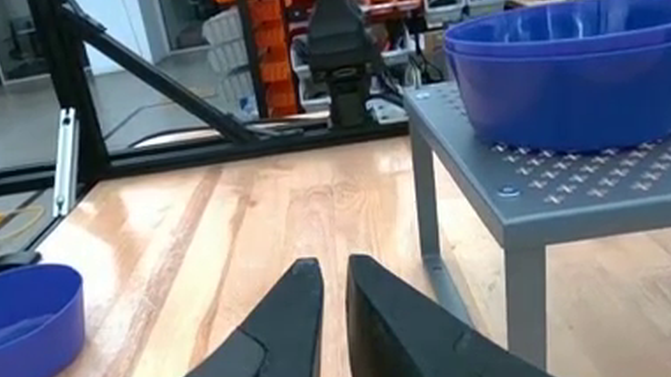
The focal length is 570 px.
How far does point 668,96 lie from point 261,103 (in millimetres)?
2647

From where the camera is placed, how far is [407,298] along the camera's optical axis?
3.41 inches

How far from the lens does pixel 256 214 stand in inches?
23.51

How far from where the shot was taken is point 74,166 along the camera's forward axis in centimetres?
70.8

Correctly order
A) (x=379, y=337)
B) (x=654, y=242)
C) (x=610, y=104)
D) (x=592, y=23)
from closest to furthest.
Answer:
(x=379, y=337)
(x=610, y=104)
(x=592, y=23)
(x=654, y=242)

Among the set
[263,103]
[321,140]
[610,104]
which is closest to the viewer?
[610,104]

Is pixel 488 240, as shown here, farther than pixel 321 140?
No

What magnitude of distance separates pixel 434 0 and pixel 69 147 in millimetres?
1909

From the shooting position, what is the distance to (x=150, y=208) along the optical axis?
64.8cm

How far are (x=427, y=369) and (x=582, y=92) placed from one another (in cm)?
20.4

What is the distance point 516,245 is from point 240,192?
0.473 m

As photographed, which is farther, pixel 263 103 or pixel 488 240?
pixel 263 103

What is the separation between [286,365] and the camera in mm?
64

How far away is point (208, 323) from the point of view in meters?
0.426

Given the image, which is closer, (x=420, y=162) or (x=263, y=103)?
(x=420, y=162)

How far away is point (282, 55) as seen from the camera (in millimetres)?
2690

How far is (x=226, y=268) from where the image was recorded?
0.499 meters

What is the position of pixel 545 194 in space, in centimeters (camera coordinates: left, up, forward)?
(-8.0, -0.2, 23.1)

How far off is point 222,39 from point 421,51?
1001mm

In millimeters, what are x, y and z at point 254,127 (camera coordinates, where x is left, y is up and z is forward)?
(117, 87, 803)

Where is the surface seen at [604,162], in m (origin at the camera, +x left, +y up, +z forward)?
(-0.111, 0.011, 0.250)

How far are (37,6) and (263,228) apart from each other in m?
0.426

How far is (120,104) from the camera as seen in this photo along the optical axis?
3075 millimetres
